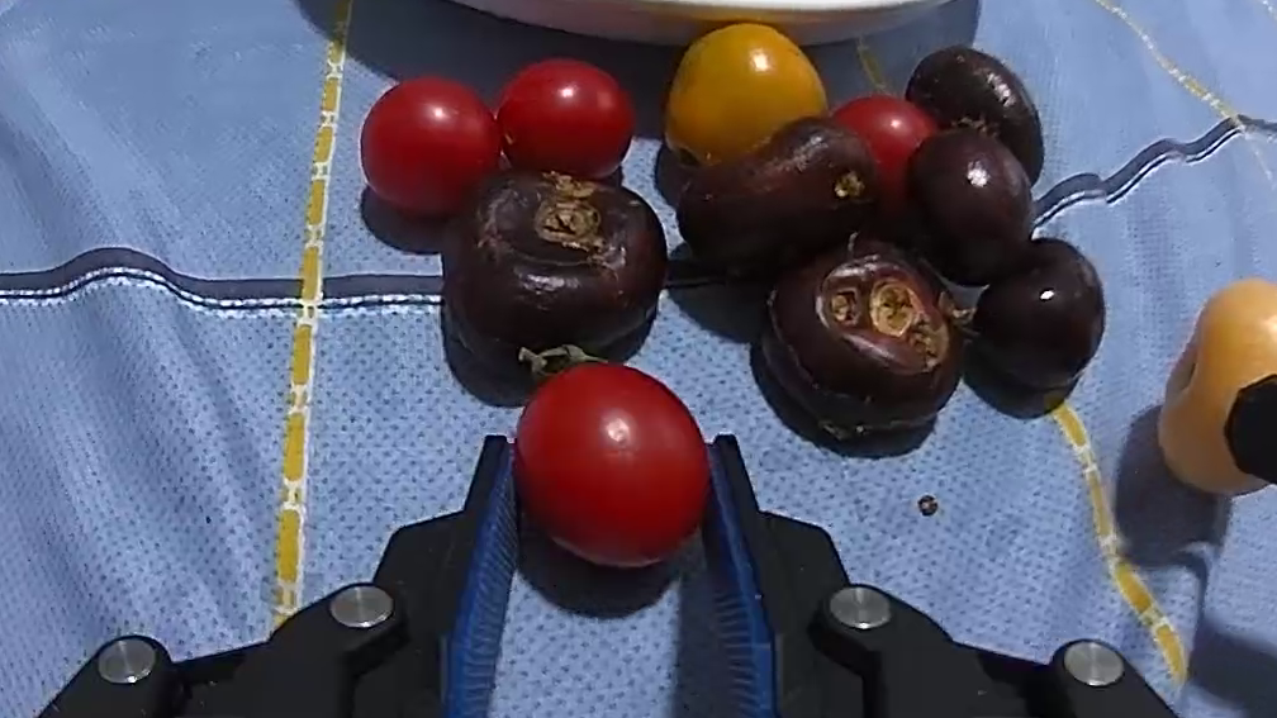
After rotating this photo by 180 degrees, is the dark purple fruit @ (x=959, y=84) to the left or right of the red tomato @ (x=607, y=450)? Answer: Left.
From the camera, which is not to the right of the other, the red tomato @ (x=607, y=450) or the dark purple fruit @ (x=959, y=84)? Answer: The red tomato.
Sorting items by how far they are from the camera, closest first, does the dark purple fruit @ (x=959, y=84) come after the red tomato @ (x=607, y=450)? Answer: Yes.
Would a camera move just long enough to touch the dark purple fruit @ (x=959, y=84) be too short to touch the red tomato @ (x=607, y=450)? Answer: No.
